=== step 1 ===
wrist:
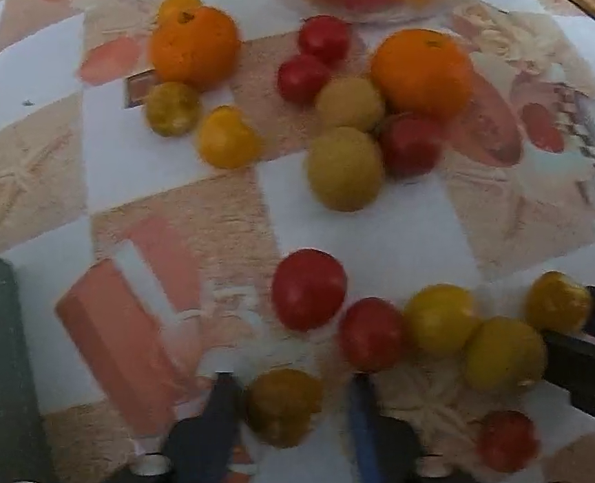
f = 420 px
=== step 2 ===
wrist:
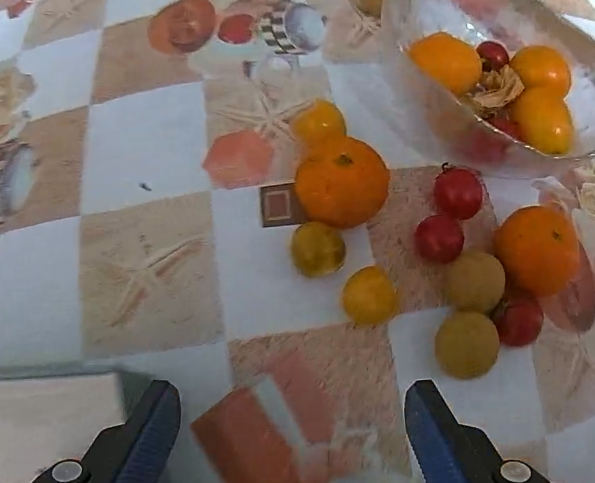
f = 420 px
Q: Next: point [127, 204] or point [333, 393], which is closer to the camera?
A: Point [333, 393].
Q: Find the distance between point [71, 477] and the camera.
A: 6.4 cm.
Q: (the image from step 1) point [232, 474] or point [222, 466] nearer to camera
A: Point [222, 466].
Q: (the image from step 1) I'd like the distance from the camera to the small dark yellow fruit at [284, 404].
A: 10.7 cm.
